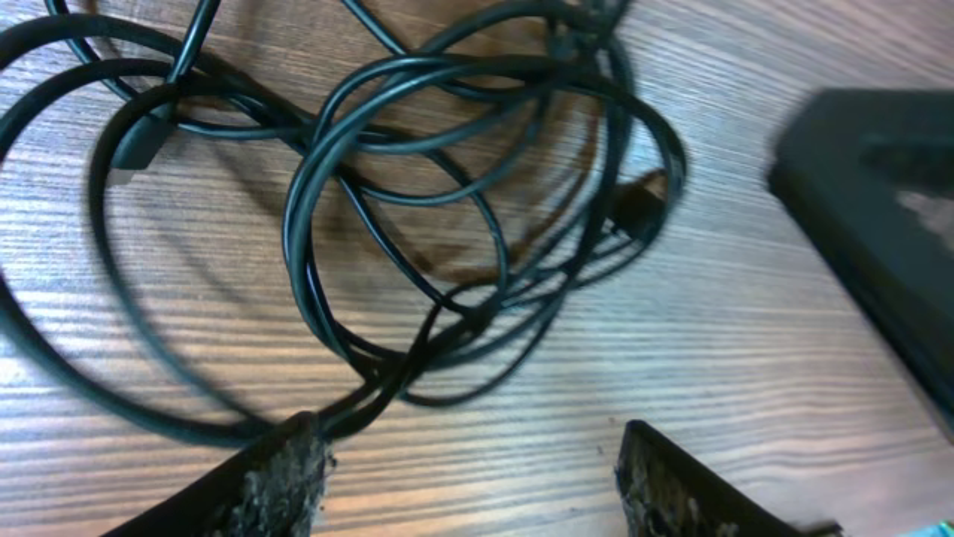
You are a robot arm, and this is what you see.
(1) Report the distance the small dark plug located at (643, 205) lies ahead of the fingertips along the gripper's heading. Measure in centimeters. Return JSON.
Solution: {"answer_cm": 10.2}
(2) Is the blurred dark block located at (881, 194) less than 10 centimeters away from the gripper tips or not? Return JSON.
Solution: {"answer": true}
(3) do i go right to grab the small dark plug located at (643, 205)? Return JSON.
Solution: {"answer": true}
